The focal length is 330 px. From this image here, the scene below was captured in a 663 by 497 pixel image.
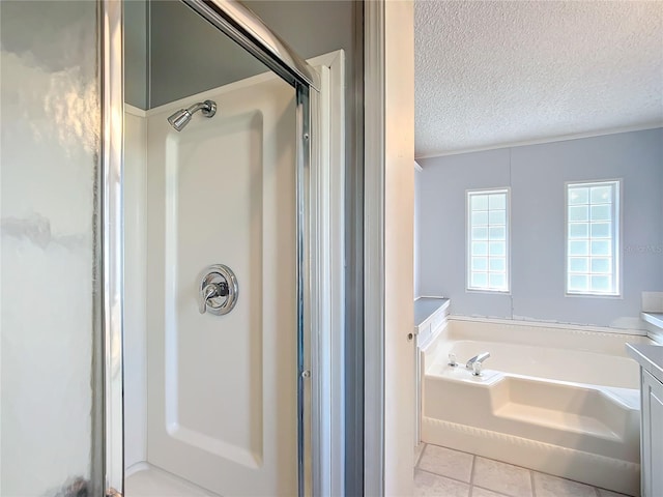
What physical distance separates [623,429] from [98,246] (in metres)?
2.55

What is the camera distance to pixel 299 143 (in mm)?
919

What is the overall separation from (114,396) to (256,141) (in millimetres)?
770

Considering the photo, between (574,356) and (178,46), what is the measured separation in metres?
3.48

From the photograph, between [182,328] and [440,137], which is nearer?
[182,328]

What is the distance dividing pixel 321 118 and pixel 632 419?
225 centimetres

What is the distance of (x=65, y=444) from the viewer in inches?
24.5

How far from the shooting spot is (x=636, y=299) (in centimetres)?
270

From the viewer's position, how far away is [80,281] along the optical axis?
63cm

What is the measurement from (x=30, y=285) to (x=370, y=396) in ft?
2.74

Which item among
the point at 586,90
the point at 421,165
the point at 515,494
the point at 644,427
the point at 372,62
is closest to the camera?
the point at 372,62

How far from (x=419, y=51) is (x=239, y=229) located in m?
1.38

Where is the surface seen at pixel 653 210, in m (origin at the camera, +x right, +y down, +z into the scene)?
(2.61, -0.31, 2.64)

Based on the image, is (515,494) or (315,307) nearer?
(315,307)

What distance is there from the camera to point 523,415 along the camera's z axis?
2037 mm

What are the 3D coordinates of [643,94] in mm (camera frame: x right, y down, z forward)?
(2059, -1014, 2145)

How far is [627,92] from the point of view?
2121 mm

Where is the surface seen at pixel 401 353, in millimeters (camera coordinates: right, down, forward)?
(208, 313, 968)

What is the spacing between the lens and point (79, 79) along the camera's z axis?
0.62 m

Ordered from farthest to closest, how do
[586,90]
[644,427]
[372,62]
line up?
[586,90] → [644,427] → [372,62]

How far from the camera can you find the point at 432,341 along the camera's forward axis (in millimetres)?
2545

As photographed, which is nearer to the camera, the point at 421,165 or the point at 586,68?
the point at 586,68

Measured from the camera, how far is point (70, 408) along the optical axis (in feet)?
2.06
